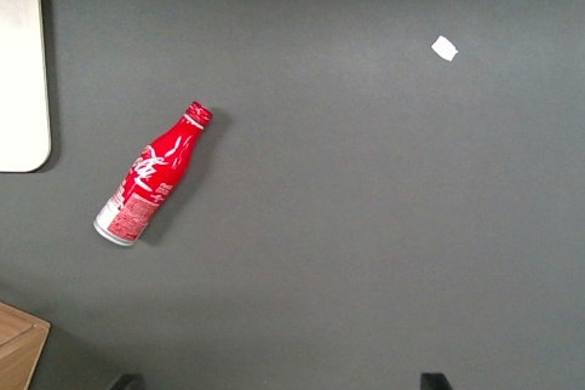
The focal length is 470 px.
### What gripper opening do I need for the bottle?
2.0 inches

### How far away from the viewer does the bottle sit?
20.4 inches

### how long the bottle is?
7.4 inches

